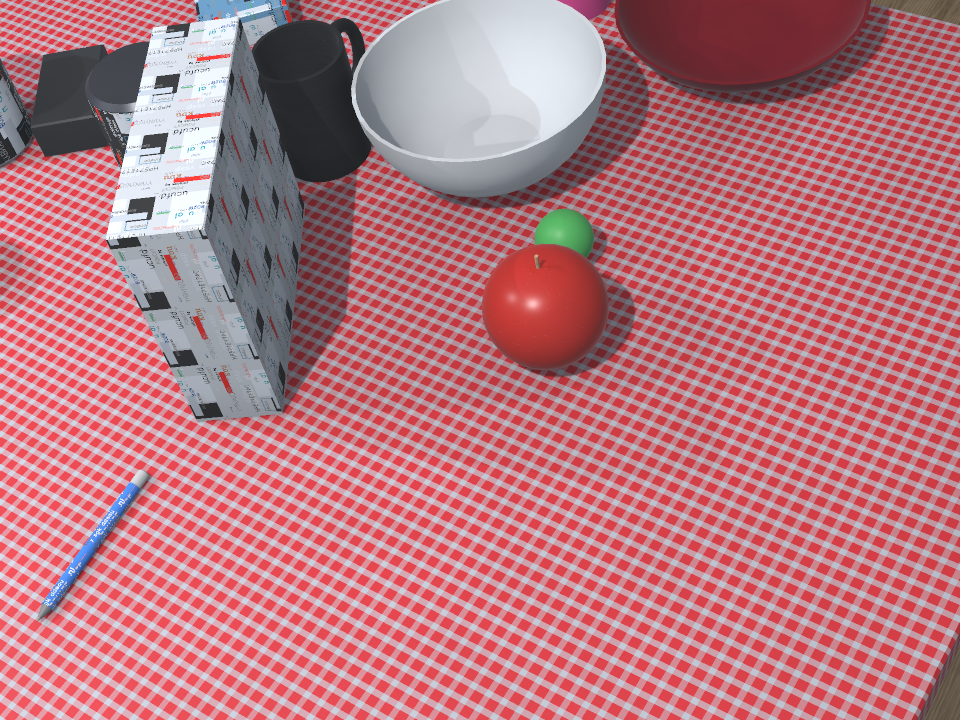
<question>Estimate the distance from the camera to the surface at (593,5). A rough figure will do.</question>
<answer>1.15 metres.</answer>
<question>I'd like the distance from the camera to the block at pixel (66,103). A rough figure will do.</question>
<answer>1.14 metres.</answer>
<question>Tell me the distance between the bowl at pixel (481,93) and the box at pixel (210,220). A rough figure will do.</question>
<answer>0.33 metres.</answer>
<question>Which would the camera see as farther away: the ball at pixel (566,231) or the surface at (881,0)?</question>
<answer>The surface at (881,0).</answer>
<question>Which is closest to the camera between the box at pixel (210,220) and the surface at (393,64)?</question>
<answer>The box at pixel (210,220).</answer>
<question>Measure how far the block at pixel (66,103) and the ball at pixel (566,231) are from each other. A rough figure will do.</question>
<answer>0.43 metres.</answer>
